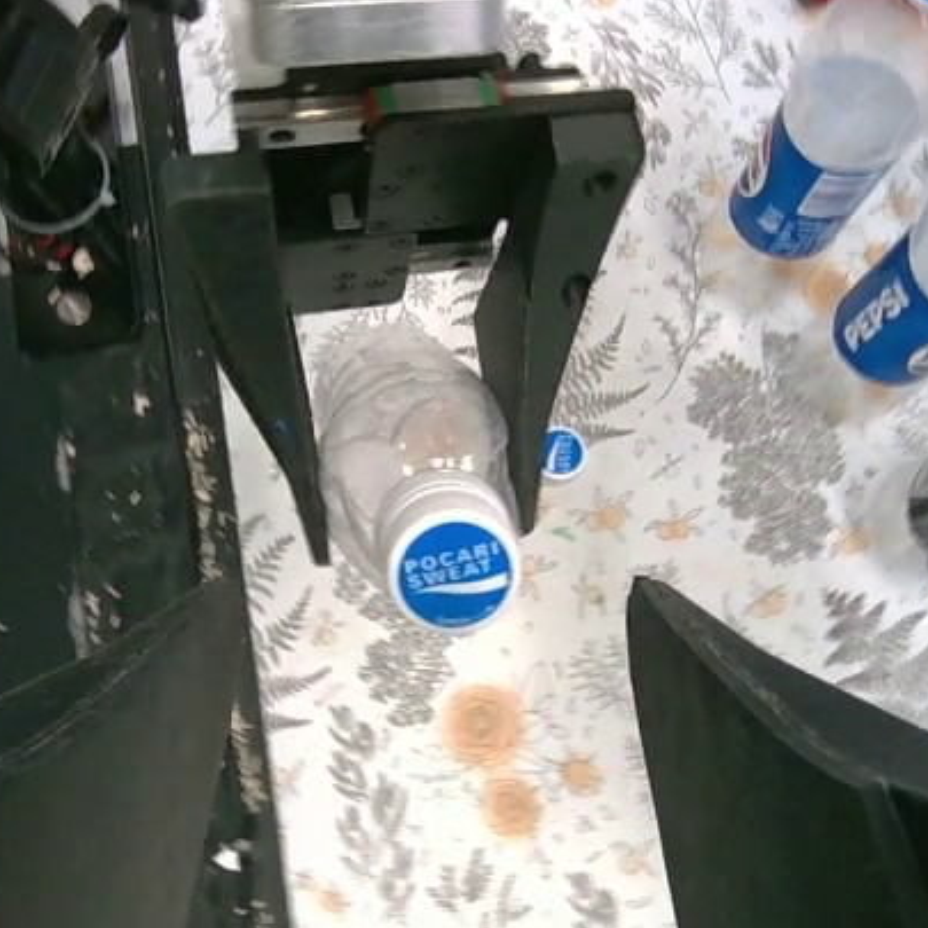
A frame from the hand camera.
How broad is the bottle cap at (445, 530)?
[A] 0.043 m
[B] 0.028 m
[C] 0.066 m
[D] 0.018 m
[B] 0.028 m
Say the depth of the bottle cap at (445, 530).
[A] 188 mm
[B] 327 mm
[A] 188 mm
